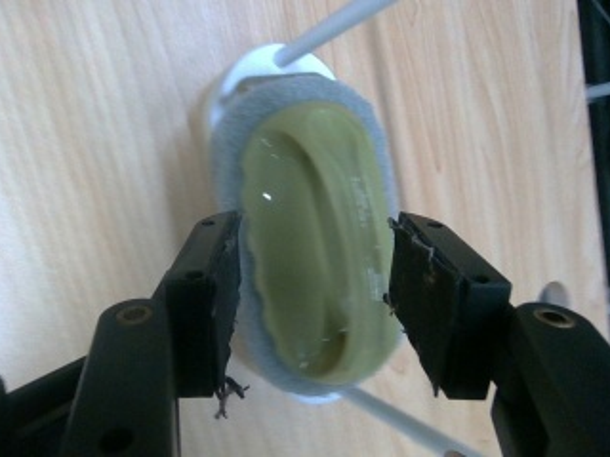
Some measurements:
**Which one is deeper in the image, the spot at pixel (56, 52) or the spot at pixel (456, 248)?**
The spot at pixel (56, 52) lies farther out.

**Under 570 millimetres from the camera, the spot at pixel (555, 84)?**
Yes.

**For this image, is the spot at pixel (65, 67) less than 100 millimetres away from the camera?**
No.

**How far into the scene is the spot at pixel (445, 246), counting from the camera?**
About 89 millimetres.

